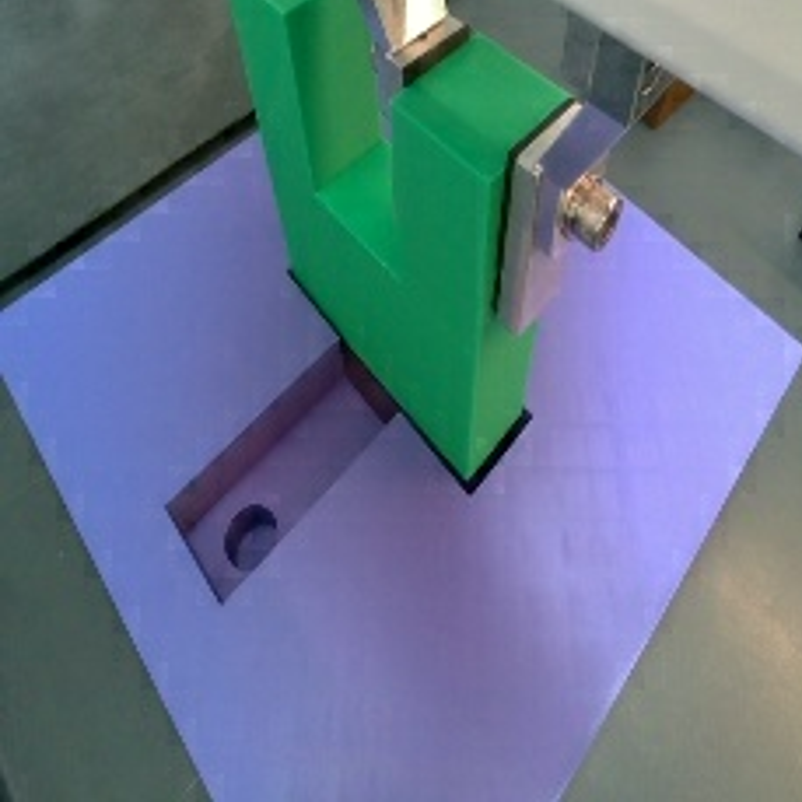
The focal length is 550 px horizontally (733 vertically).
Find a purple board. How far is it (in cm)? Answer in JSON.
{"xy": [411, 635], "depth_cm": 16.6}
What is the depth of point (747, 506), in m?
0.245
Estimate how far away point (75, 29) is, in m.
0.282
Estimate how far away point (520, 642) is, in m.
0.166
